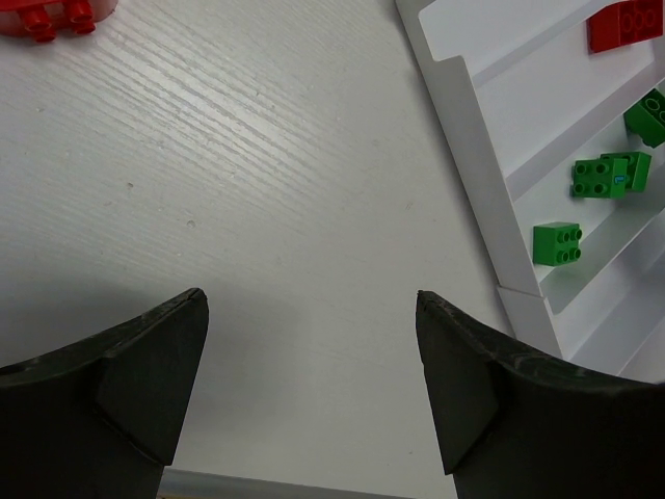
[request] How far into the scene is the green lego at [555, 239], counting from the camera? Answer in a sentence.
[reply] I'd say 31.9 centimeters.
[request] Quick check: width of the green lego at [555, 239]? Tell me briefly.
[reply] Looks like 3.7 centimeters.
